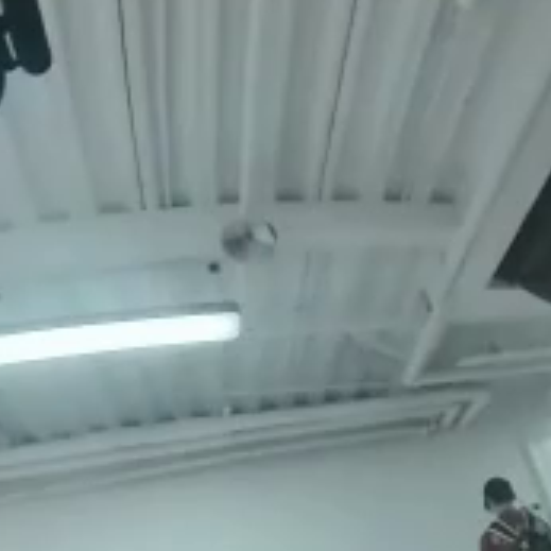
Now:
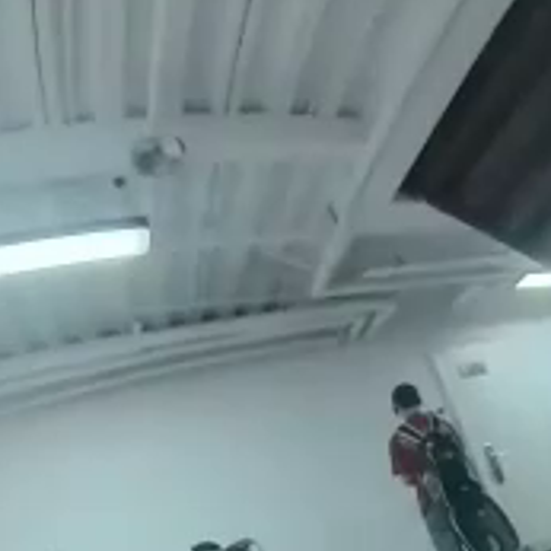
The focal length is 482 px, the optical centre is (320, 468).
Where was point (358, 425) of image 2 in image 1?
[449, 520]
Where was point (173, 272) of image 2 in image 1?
[264, 357]
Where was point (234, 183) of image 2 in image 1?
[327, 270]
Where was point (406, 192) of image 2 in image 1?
[501, 278]
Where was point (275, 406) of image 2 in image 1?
[363, 495]
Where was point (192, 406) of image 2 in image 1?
[279, 491]
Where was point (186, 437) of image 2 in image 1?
[270, 523]
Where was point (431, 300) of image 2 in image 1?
[527, 389]
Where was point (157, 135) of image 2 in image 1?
[250, 221]
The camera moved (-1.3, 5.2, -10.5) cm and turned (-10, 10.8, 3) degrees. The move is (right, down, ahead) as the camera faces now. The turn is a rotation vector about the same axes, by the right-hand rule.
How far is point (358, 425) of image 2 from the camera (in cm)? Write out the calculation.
Match in image 1: (449, 520)
Lens distortion: small
With the camera's turn undone = (449, 520) rotated by (10, -10.8, -3) degrees = (355, 431)
Disparity in y = 431 - 425 = 6 px, too small to triangulate
Estimated depth ≈ 339.6 cm
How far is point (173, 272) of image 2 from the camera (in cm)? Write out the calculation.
Match in image 1: (264, 357)
Lens distortion: too large to triangulate
Estimated depth ≈ 262.3 cm
